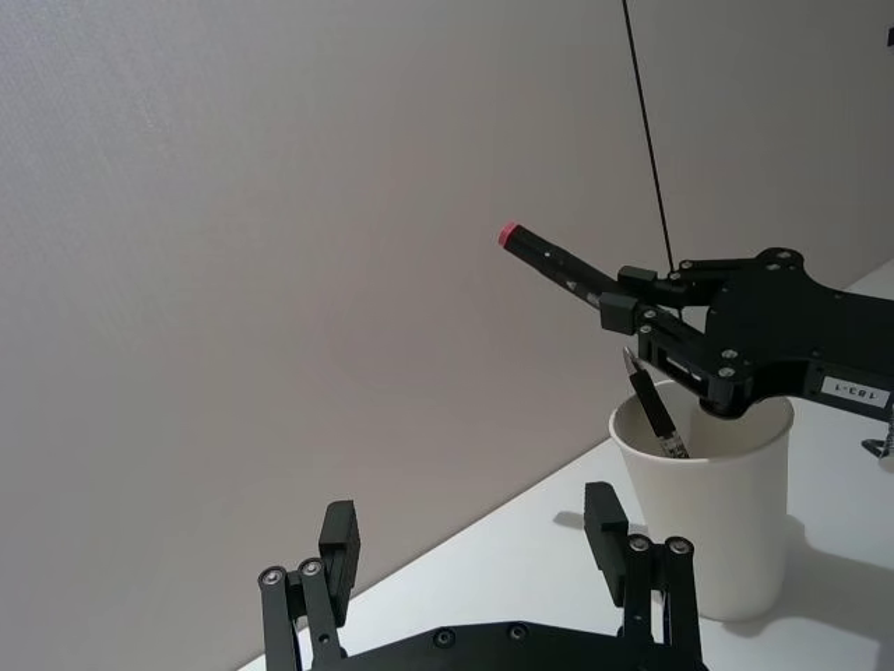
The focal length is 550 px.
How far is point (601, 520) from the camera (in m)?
0.164
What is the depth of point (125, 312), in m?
0.309
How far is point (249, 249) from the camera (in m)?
0.337
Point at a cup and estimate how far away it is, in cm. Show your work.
Location: (718, 499)
Edge pixels: (637, 498), (785, 505)
Size in pixels = √((785 - 637)² + (505 - 498)²) = 148 px
Physical size ≈ 7.3 cm
Depth = focal length × physical size / size in pixels = 550 × 7.3 / 148 = 27.1 cm
